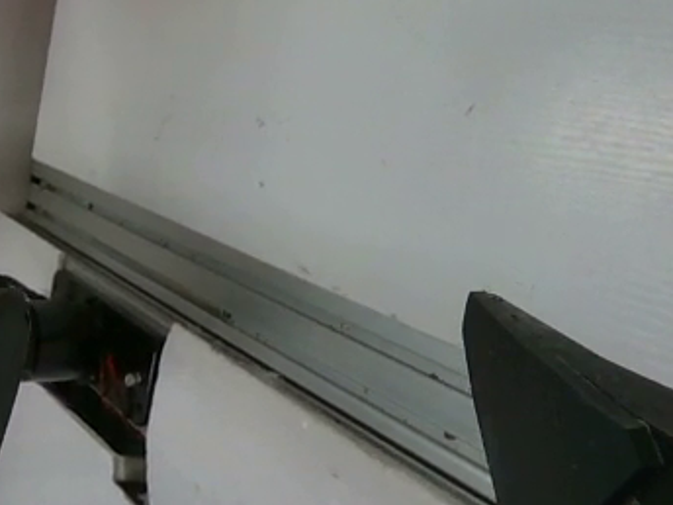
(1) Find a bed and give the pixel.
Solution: I don't see a bed.
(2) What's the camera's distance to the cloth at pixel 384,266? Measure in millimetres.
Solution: No cloth in view, so I can't say.
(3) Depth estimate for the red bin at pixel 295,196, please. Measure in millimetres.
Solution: I can't tell, because I don't see any red bin.
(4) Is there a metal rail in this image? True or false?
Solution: true
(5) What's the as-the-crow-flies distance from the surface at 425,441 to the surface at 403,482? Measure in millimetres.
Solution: Between the surface at 425,441 and the surface at 403,482, the distance is 22 millimeters.
